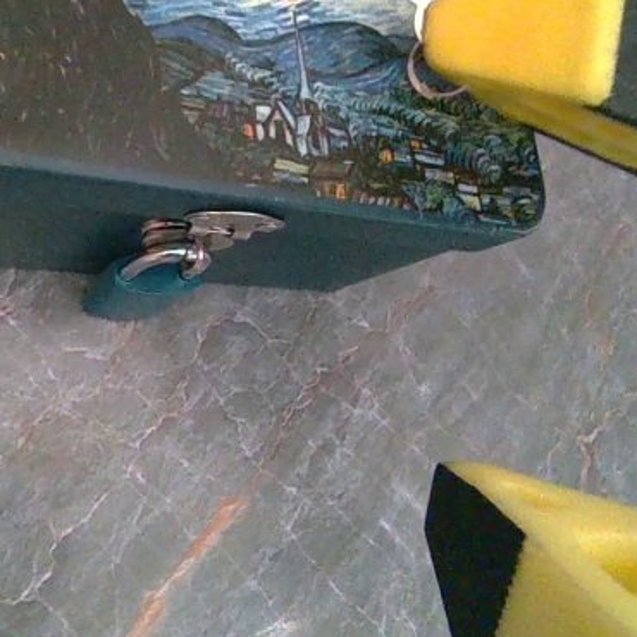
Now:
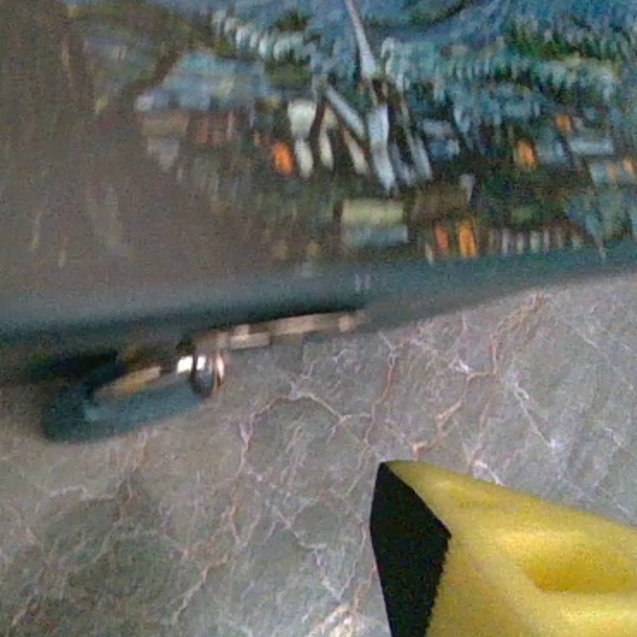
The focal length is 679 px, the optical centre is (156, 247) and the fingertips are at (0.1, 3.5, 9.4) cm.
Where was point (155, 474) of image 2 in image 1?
[136, 351]
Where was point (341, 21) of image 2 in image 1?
[294, 67]
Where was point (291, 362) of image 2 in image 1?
[239, 296]
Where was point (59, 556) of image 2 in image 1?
[67, 389]
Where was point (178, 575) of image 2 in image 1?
[143, 418]
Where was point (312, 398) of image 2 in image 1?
[250, 323]
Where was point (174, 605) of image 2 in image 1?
[138, 435]
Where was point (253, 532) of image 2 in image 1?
[197, 401]
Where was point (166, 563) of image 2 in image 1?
[136, 408]
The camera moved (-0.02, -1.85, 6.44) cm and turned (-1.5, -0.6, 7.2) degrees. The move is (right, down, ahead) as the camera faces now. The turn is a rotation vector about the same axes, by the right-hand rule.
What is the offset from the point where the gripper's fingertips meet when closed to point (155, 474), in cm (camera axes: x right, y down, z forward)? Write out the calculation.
Match in image 1: (136, 351)
Lens distortion: small
Without the rotation = (136, 351) rotated by (1.5, 0.6, -7.2) degrees = (155, 334)
Shift in y = 334 − 474 = -140 px
Pixels from centre = 334 − 247 = 87 px
Depth = (focal length × move down − pixels from centre × move ahead) / shift = (679 × (-1.85) − 87 × 6.44) / (-140) = (-1256.15 − 560.28) / (-140) = -1816.43 / (-140) = 13.0 cm
Right of the camera = (x − centre x) × depth / focal length = (155 − 156) × 13.0 / 679 = 0.0 cm
Down from the camera = (y − centre y) × depth / focal length = (474 − 247) × 13.0 / 679 = 4.3 cm
From the fingertips = (right, down, depth) − fingertips = (0.0, 4.3, 13.0) − (0.1, 3.5, 9.4) = (-0.1, 0.8, 3.6) cm
Between the fingers? no
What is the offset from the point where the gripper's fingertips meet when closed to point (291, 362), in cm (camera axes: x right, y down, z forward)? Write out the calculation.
Match in image 1: (239, 296)
Lens distortion: small
Without the rotation = (239, 296) rotated by (1.5, 0.6, -7.2) degrees = (250, 267)
Shift in y = 267 − 362 = -95 px
Pixels from centre = 267 − 247 = 20 px
Depth = (focal length × move down − pixels from centre × move ahead) / shift = (679 × (-1.85) − 20 × 6.44) / (-95) = (-1256.15 − 128.8) / (-95) = -1384.95 / (-95) = 14.6 cm
Right of the camera = (x − centre x) × depth / focal length = (291 − 156) × 14.6 / 679 = 2.9 cm
Down from the camera = (y − centre y) × depth / focal length = (362 − 247) × 14.6 / 679 = 2.5 cm
From the fingertips = (right, down, depth) − fingertips = (2.9, 2.5, 14.6) − (0.1, 3.5, 9.4) = (2.8, -1.0, 5.2) cm
Between the fingers? no
